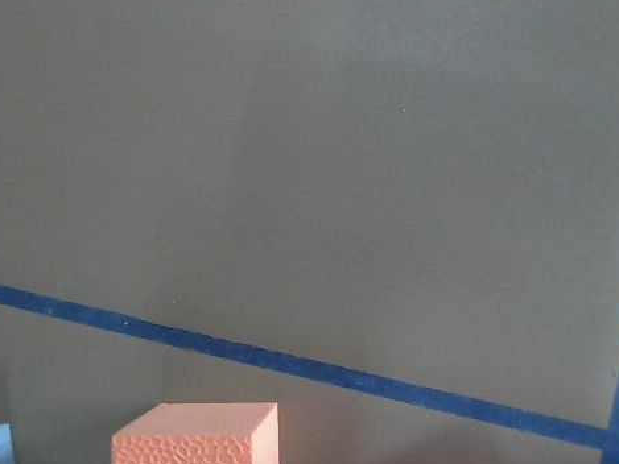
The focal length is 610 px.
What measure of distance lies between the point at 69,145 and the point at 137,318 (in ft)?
0.324

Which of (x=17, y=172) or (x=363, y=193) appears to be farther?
(x=17, y=172)

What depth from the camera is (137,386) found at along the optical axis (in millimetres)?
311

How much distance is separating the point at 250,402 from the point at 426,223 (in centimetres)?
12.5

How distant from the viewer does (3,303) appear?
32.1 cm

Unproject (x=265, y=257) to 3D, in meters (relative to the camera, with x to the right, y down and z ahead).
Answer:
(-0.022, 0.013, 0.308)

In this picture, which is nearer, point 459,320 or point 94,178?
point 459,320

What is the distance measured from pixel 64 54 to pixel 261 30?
108 mm

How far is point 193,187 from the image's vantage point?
31.4 cm

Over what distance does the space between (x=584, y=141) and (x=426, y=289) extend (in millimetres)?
103

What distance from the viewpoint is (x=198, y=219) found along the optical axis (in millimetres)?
312

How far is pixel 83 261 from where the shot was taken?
318mm

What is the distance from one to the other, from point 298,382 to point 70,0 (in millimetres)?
235

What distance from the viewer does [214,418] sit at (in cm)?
27.4

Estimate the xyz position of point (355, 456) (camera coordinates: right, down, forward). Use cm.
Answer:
(2.3, 11.0, 29.8)

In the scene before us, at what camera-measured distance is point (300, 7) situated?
313 millimetres

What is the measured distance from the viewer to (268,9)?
0.315 meters

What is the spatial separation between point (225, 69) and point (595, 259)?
0.205m

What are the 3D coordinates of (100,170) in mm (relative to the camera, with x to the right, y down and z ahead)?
(-109, -32, 319)

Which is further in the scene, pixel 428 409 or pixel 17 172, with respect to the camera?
pixel 17 172

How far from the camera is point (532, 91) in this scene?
0.298 meters
